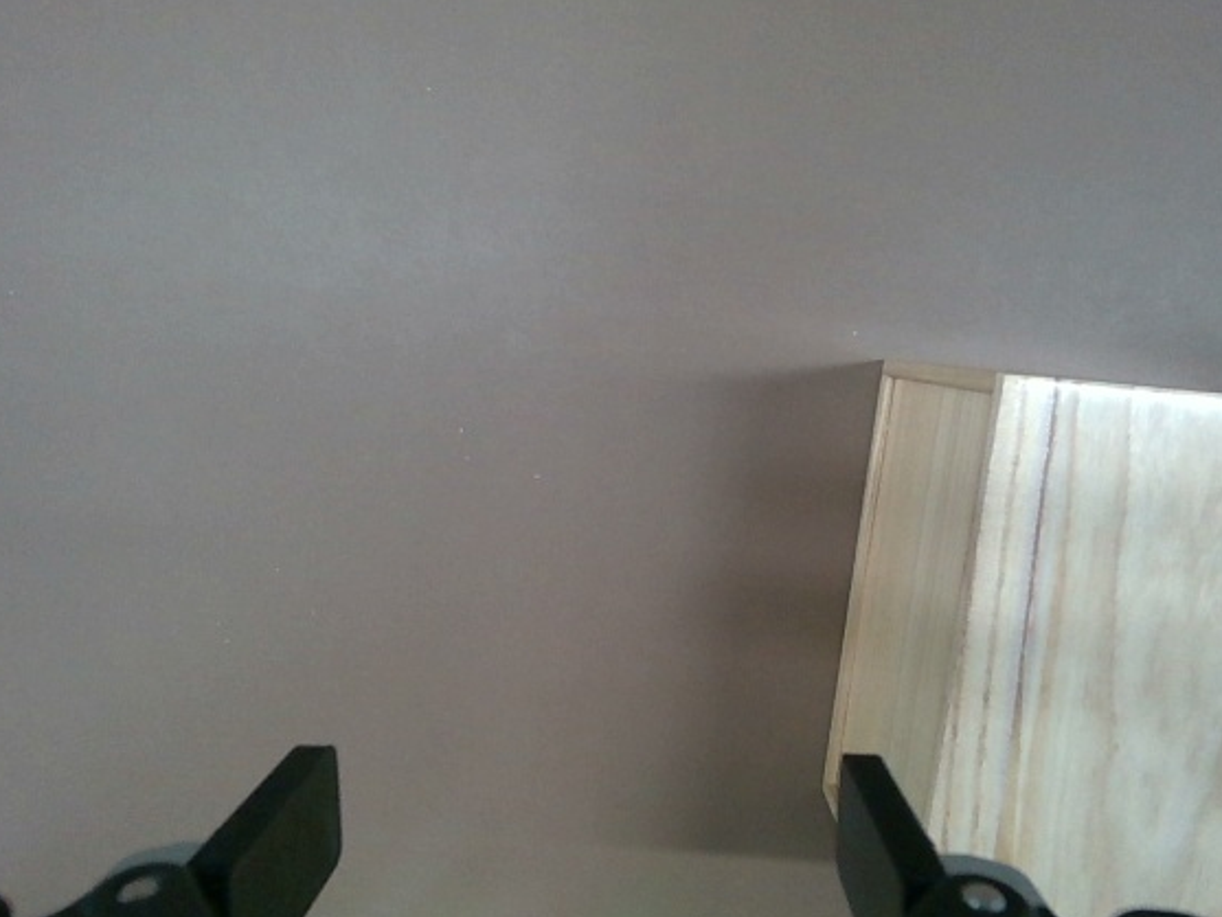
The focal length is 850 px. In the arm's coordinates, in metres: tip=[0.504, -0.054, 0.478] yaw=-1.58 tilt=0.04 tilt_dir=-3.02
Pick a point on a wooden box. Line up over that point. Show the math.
Wooden box: pixel (1130, 648)
Spot straight below the gripper: (627, 484)
Error right in the picture ≈ 0.269 m
Error up in the picture ≈ -0.067 m
Picture right, in the arm's axes = (cos(yaw), sin(yaw)) = (cos(-1.58), sin(-1.58)) = (-0.009, -1.000)
Picture up, in the arm's axes = (-sin(yaw), cos(yaw)) = (1.000, -0.009)
Move = error right · picture right + error up · picture up = 0.269 · (-0.009, -1.000) + (-0.067) · (1.000, -0.009) = (-0.069, -0.268) m
New position = tip + move = (0.504, -0.054) + (-0.069, -0.268) = (0.435, -0.322) m
Distance to move = √((-0.069)² + (-0.268)²) = 0.277 m
Lined up before the move (within 0.02 m)? 0.277 ≥ 0.02, so no
